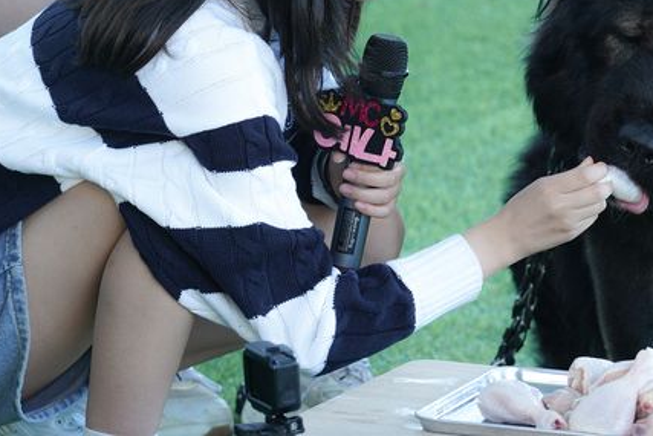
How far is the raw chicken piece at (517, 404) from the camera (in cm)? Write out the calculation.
Edge pixels: (478, 405), (563, 417)
Actual size ≈ 7.8 cm
Size in pixels = √((563 − 478)² + (417 − 405)²) = 86 px
Focal length ≈ 3760 px
Depth = focal length × actual size ÷ size in pixels = 3760 × 7.8 ÷ 86 = 341.0 cm
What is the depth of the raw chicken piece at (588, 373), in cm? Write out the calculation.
Edge pixels: (569, 369), (614, 369)
Actual size ≈ 4.2 cm
Size in pixels = 614 − 569 = 45 px
Depth = focal length × actual size ÷ size in pixels = 3760 × 4.2 ÷ 45 = 350.9 cm
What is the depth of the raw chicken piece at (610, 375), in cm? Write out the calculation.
Edge pixels: (591, 387), (634, 359)
Actual size ≈ 4.7 cm
Size in pixels = √((634 − 591)² + (387 − 359)²) = 51 px
Depth = focal length × actual size ÷ size in pixels = 3760 × 4.7 ÷ 51 = 346.5 cm
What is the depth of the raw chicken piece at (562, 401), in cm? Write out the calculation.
Edge pixels: (549, 394), (573, 408)
Actual size ≈ 2.6 cm
Size in pixels = √((573 − 549)² + (408 − 394)²) = 28 px
Depth = focal length × actual size ÷ size in pixels = 3760 × 2.6 ÷ 28 = 349.1 cm
